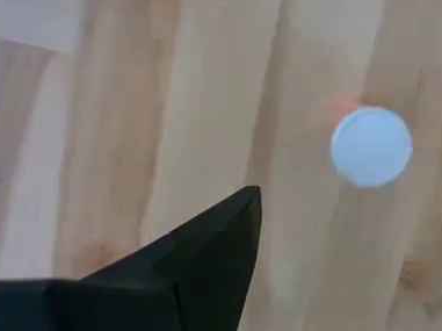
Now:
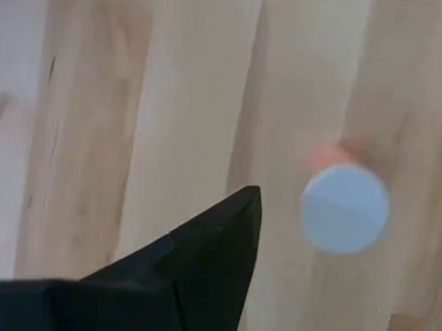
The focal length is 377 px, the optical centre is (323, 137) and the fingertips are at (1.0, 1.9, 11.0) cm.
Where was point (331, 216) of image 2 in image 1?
[358, 153]
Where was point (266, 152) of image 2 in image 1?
[291, 107]
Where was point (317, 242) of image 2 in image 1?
[345, 174]
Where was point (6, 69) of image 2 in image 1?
[47, 24]
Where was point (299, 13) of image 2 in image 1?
out of view
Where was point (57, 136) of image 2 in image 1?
[95, 91]
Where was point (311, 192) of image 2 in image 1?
[338, 136]
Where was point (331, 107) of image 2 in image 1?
[352, 65]
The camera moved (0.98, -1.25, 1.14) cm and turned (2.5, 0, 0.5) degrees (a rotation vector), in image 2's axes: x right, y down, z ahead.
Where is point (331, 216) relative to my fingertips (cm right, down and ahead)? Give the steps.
Same point in image 1: (358, 153)
Lens distortion: small
With the camera's turn undone = (358, 153) rotated by (-2.5, 0, -0.5) degrees = (358, 169)
Shift in y = 169 - 216 = -47 px
Pixels from centre = 169 - 137 = 32 px
Depth = (focal length * move down - pixels from centre * move ahead) / shift = (377 * (-1.25) - 32 * 1.14) / (-47) = (-471.25 - 36.48) / (-47) = -507.73 / (-47) = 10.8 cm
Right of the camera = (x - centre x) * depth / focal length = (331 - 323) * 10.8 / 377 = 0.2 cm
Down from the camera = (y - centre y) * depth / focal length = (216 - 137) * 10.8 / 377 = 2.3 cm
From the fingertips = (right, down, depth) - fingertips = (0.2, 2.3, 10.8) - (1.0, 1.9, 11.0) = (-0.8, 0.4, -0.2) cm
Is that point where the fingertips would close? yes
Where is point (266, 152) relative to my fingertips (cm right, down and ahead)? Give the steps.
Same point in image 1: (291, 107)
Lens distortion: small
With the camera's turn undone = (291, 107) rotated by (-2.5, 0, -0.5) degrees = (291, 124)
Shift in y = 124 - 152 = -28 px
Pixels from centre = 124 - 137 = -13 px
Depth = (focal length * move down - pixels from centre * move ahead) / shift = (377 * (-1.25) - (-13) * 1.14) / (-28) = (-471.25 - (-14.82)) / (-28) = -456.43 / (-28) = 16.3 cm
Right of the camera = (x - centre x) * depth / focal length = (266 - 323) * 16.3 / 377 = -2.5 cm
Down from the camera = (y - centre y) * depth / focal length = (152 - 137) * 16.3 / 377 = 0.6 cm
From the fingertips = (right, down, depth) - fingertips = (-2.5, 0.6, 16.3) - (1.0, 1.9, 11.0) = (-3.5, -1.3, 5.3) cm
Is that point where the fingertips would close? no
